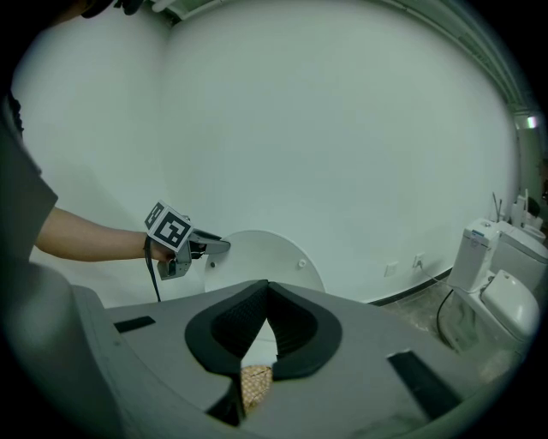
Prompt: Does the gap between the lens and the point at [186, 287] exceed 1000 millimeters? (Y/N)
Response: N

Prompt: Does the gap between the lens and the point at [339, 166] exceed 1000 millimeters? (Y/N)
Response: N

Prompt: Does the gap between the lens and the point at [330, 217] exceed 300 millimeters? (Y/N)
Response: Y

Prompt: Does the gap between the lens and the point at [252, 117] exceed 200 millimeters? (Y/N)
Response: Y

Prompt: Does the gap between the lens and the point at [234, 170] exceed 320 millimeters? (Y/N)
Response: Y

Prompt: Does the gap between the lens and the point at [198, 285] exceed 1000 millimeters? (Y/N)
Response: N

